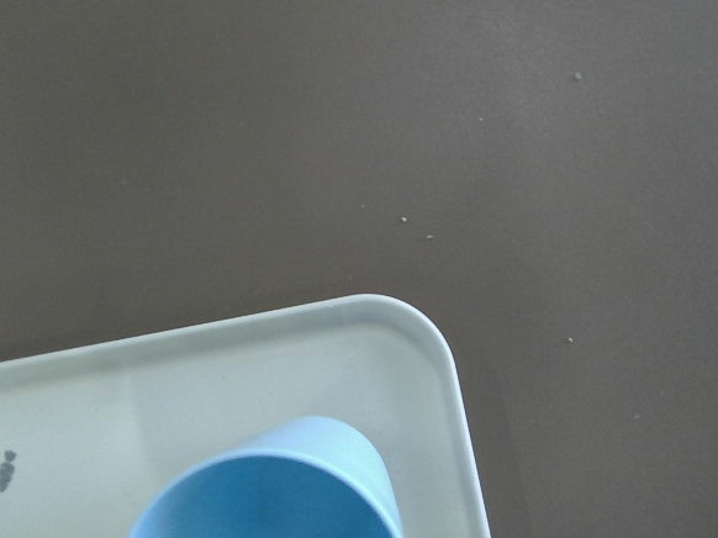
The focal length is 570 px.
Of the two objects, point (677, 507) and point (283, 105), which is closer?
point (677, 507)

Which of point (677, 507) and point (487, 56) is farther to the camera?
point (487, 56)

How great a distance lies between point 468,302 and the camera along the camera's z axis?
9.21 inches

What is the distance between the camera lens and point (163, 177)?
0.255 metres

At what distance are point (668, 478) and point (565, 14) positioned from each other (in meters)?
0.194

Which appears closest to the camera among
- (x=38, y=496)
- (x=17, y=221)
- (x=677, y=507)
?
(x=677, y=507)

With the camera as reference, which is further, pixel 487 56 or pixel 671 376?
pixel 487 56

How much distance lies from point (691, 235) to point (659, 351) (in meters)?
0.049

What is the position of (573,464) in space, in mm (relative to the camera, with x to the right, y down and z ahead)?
(83, 76, 222)

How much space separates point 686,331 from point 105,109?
267 millimetres

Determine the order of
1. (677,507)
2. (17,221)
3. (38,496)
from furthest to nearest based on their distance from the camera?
(17,221) → (38,496) → (677,507)

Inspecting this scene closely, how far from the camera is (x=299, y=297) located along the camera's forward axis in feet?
0.791

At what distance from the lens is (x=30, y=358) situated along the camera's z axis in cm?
24.3

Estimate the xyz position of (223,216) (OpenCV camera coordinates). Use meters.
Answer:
(-0.059, -0.023, 0.249)

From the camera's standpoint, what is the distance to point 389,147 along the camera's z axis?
0.246m

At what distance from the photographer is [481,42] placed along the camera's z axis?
249 millimetres

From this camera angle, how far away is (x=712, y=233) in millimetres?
228

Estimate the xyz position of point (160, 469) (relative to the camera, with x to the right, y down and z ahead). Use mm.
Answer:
(-82, 83, 235)

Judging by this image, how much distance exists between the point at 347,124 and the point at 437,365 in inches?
4.36

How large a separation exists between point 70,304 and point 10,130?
9.0 centimetres

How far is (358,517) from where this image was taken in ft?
0.723

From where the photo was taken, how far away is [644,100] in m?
0.238
